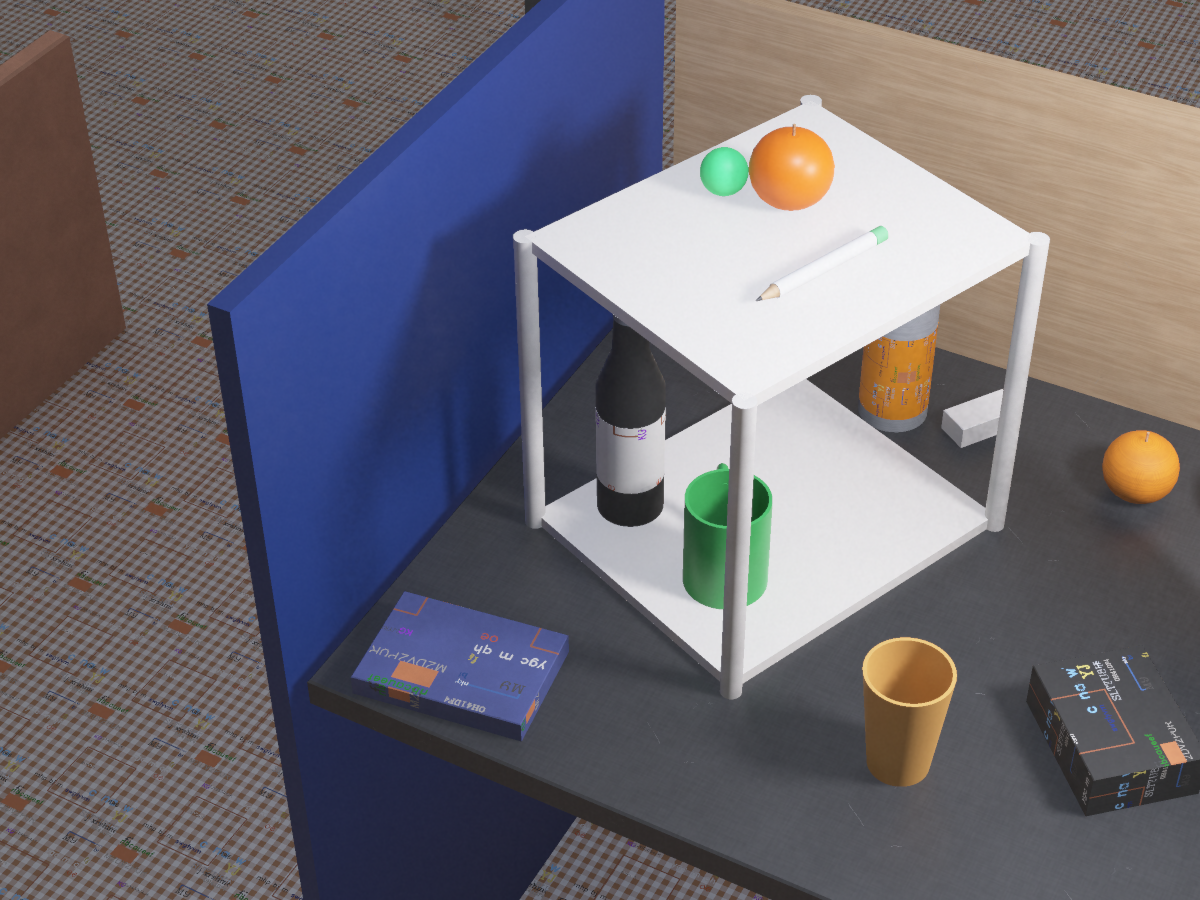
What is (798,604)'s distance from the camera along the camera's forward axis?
1.85m

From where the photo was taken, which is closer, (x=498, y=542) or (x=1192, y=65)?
(x=498, y=542)

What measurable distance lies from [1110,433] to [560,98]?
60.1cm

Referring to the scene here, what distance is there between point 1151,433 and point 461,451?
0.62m

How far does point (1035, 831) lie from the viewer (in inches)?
66.10

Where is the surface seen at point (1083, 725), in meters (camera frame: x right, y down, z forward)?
(0.379, 0.216, 1.700)

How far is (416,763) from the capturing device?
209.7 cm

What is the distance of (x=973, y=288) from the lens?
2097 millimetres

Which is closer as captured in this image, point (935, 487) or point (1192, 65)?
point (935, 487)

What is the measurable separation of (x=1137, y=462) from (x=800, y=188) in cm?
43.0

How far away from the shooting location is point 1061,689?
1.73 metres

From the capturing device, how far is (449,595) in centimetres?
187.5

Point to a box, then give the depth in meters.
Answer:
(1115,730), 1.696 meters

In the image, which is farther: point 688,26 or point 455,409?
point 688,26

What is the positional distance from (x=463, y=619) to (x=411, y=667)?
0.222ft

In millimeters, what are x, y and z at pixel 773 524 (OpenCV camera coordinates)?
(154, 66, 1922)

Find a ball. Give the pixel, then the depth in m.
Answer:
(724, 171), 1.746 m

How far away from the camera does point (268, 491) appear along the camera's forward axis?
1.67 metres

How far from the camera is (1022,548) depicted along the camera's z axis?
191.3 cm
